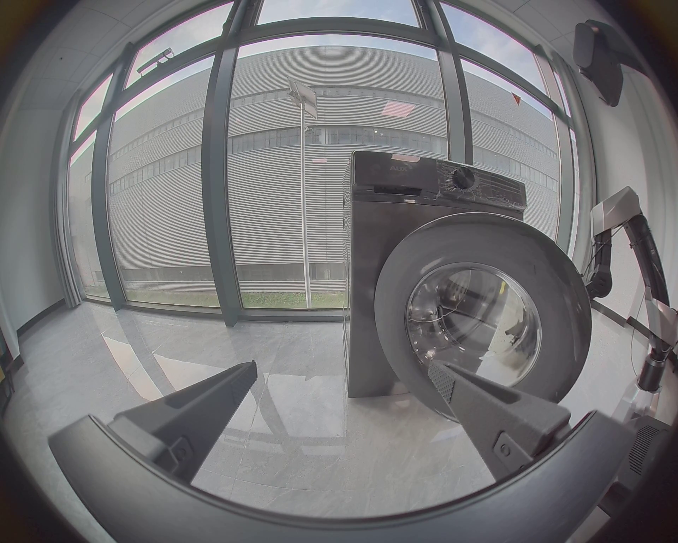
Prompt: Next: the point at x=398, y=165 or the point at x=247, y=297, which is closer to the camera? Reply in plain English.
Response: In this photo, of the point at x=398, y=165 and the point at x=247, y=297, the one closer to the camera is the point at x=398, y=165.

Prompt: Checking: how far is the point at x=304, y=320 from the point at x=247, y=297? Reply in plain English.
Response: The 3D distance between the point at x=304, y=320 and the point at x=247, y=297 comes to 43.4 centimeters.

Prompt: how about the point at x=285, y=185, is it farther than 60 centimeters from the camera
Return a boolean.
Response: True

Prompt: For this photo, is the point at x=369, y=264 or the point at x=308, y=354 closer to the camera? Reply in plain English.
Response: Depth-wise, of the point at x=369, y=264 and the point at x=308, y=354, the nearer is the point at x=369, y=264.

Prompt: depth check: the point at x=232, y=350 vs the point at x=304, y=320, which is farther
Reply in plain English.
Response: Of the point at x=232, y=350 and the point at x=304, y=320, the one with the larger depth is the point at x=304, y=320.

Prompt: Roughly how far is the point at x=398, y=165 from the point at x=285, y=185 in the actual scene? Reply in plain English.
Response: The direct distance between the point at x=398, y=165 and the point at x=285, y=185 works out to 79.4 centimeters.

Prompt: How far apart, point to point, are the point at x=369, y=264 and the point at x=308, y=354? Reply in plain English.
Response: The distance of the point at x=369, y=264 from the point at x=308, y=354 is about 66.0 centimeters.

